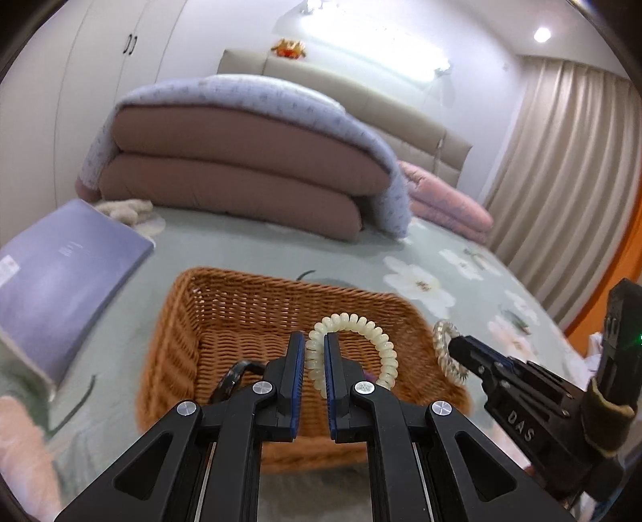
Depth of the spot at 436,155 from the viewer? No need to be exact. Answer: 59 inches
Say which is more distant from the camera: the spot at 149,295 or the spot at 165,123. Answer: The spot at 165,123
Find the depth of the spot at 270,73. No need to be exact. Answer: 43 inches
